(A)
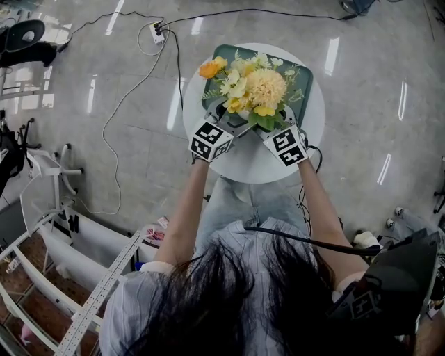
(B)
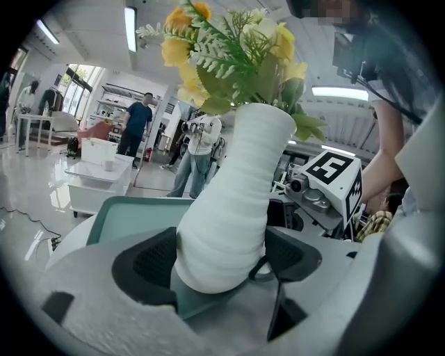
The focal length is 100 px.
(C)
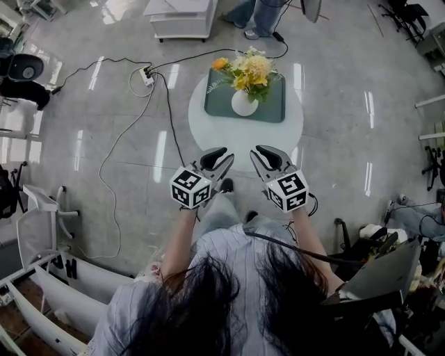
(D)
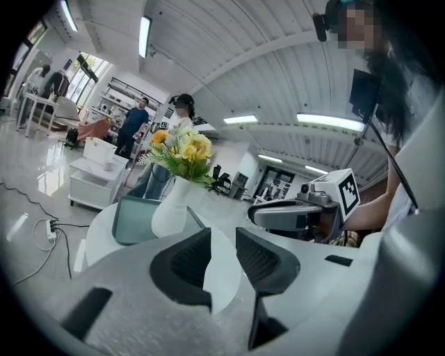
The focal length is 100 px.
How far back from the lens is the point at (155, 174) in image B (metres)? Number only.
2.20

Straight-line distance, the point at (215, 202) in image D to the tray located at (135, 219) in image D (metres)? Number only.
2.97

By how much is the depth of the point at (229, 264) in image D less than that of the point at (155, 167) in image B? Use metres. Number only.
2.33

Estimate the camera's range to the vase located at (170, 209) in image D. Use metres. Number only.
0.26

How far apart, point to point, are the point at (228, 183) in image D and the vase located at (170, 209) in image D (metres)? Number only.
4.53

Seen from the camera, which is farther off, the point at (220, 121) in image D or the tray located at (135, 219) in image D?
point at (220, 121) in image D

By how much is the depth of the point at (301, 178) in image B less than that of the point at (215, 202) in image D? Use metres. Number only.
3.04

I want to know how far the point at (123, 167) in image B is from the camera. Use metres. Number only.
0.84

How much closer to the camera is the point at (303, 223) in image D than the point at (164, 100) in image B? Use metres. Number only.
2.53

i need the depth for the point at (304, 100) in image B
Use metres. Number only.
1.73

